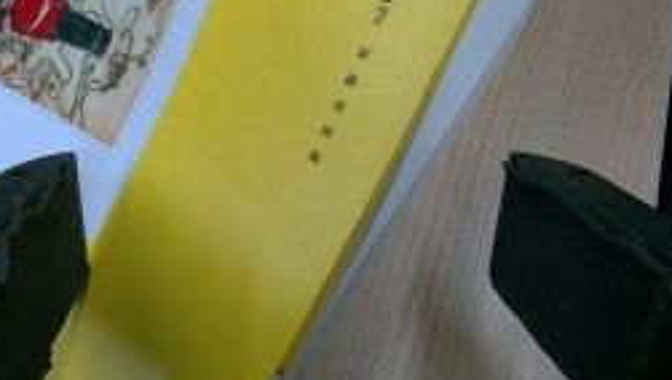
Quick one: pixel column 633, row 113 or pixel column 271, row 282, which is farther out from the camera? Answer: pixel column 633, row 113
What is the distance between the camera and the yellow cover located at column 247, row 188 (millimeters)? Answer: approx. 88 mm
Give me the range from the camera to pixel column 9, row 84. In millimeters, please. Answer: approx. 103 mm
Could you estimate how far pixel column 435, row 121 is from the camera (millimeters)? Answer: approx. 138 mm
